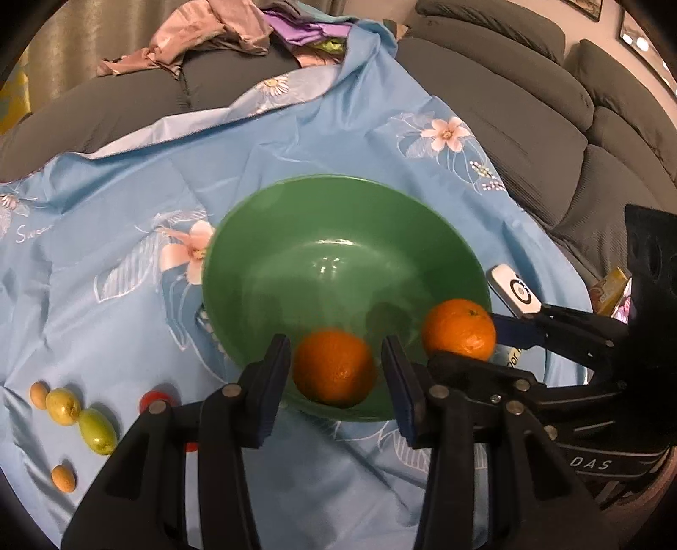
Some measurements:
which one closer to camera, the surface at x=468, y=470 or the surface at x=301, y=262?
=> The surface at x=468, y=470.
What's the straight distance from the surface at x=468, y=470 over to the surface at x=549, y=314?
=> 146 millimetres.
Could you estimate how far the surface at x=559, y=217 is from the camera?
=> 515 millimetres.
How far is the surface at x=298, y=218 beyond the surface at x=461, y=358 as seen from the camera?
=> 130 millimetres.
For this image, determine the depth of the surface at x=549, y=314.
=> 132 millimetres.
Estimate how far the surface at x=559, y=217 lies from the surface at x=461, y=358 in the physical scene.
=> 717 millimetres.
